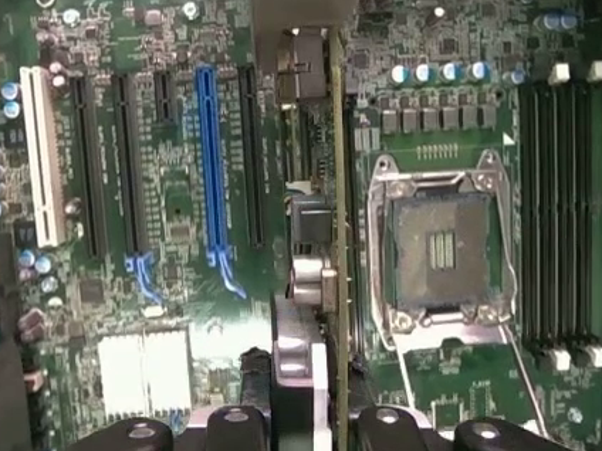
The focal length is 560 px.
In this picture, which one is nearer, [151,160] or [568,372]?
[151,160]

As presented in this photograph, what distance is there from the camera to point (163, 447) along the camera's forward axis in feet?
0.316

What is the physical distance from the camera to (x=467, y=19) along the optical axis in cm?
28.3

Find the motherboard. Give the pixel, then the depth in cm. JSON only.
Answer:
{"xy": [161, 221], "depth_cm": 28.1}

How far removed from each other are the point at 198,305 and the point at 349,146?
11.2 centimetres

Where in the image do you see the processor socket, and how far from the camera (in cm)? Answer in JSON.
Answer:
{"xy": [440, 248], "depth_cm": 29.8}

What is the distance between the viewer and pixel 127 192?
27.5 centimetres

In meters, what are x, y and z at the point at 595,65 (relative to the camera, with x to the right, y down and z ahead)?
(0.143, -0.078, 0.274)

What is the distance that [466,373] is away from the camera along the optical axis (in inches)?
12.25

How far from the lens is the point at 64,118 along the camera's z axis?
0.880 ft

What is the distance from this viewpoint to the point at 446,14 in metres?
0.281

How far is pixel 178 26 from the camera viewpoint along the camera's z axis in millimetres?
268

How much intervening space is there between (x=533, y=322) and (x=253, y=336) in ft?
0.489

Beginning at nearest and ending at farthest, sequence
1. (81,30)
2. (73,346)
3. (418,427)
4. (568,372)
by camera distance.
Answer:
(418,427), (81,30), (73,346), (568,372)

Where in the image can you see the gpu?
(320, 206)

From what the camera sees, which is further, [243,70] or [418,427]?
[243,70]

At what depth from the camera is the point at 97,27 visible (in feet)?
0.867

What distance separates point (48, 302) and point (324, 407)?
209mm

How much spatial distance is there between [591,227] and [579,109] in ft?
0.206

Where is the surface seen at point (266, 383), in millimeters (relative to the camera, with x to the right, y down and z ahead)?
(-8, 36, 131)
